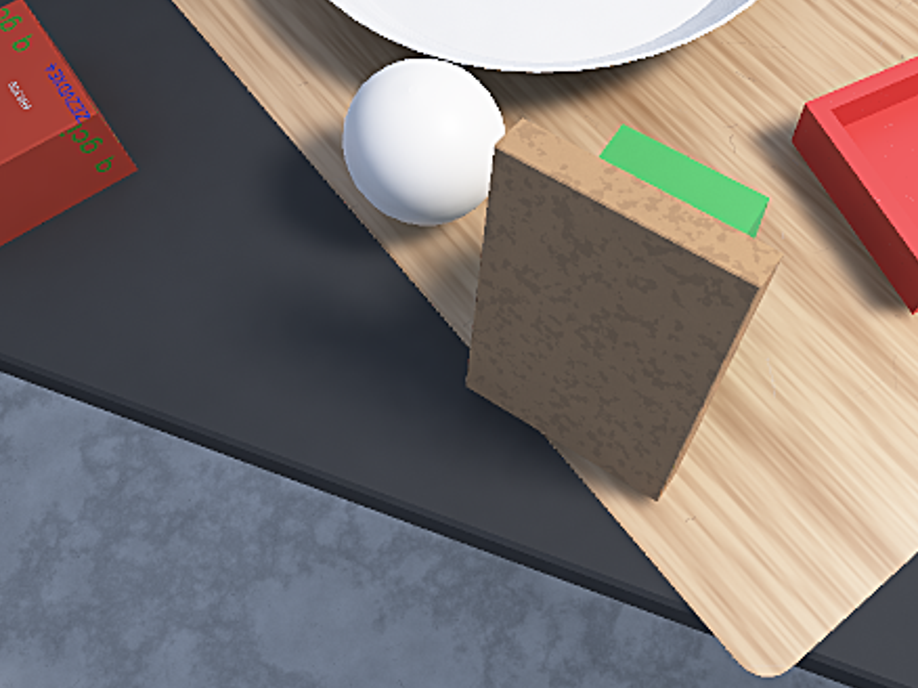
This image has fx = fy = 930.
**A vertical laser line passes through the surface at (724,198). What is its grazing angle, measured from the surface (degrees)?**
90°

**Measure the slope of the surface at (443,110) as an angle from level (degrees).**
24°

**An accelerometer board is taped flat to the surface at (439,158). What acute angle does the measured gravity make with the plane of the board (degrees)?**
41°

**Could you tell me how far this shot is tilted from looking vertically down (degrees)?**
25°

